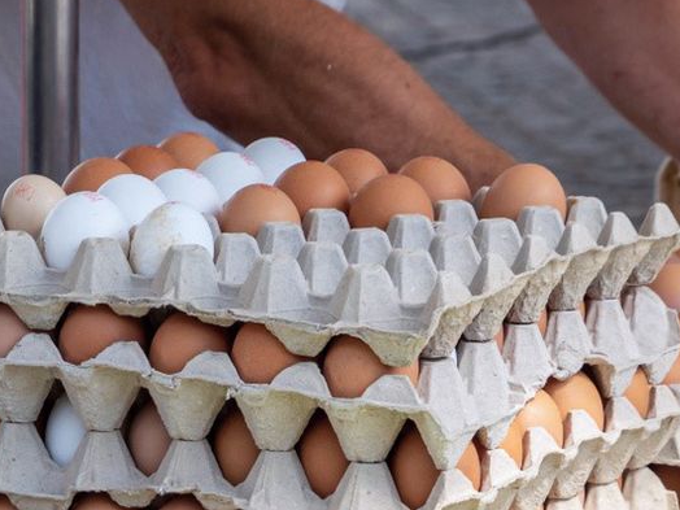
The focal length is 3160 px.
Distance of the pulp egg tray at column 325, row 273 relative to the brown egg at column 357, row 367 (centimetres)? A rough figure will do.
My estimate is 5 cm.
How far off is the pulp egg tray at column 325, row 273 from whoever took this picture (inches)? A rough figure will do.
About 59 in.
